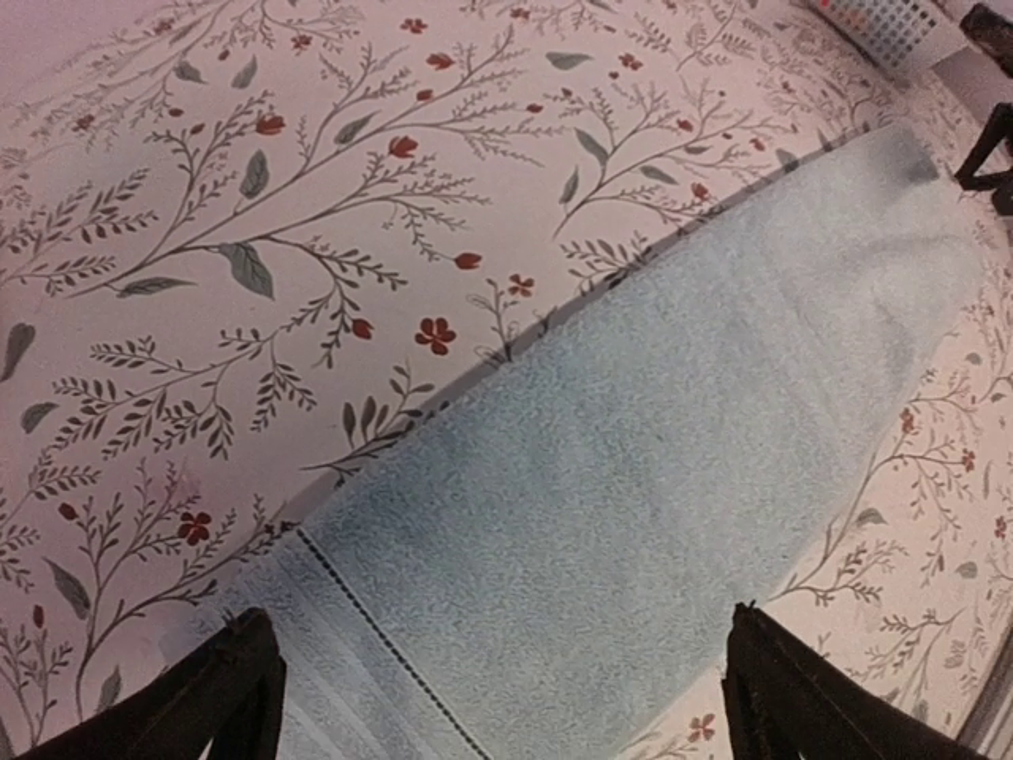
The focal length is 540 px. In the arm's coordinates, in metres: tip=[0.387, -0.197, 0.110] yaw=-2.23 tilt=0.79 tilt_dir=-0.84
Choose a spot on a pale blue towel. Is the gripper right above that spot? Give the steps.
Pale blue towel: pixel (512, 589)
Where the gripper would land: (452, 598)
Offset right in the picture ~ 0.024 m
Offset up in the picture ~ 0.003 m
Picture right, in the arm's axes = (cos(yaw), sin(yaw)) = (cos(-2.23), sin(-2.23)) = (-0.612, -0.790)
Picture up, in the arm's axes = (-sin(yaw), cos(yaw)) = (0.790, -0.612)
Move = offset right * picture right + offset up * picture up = 0.024 * (-0.612, -0.790) + 0.003 * (0.790, -0.612) = (-0.012, -0.021) m
Target = tip + move = (0.387, -0.197) + (-0.012, -0.021) = (0.375, -0.218) m
Length of the move = sqrt((-0.012)**2 + (-0.021)**2) = 0.024 m
Lined up (within 0.02 m)? 0.024 >= 0.02, so no
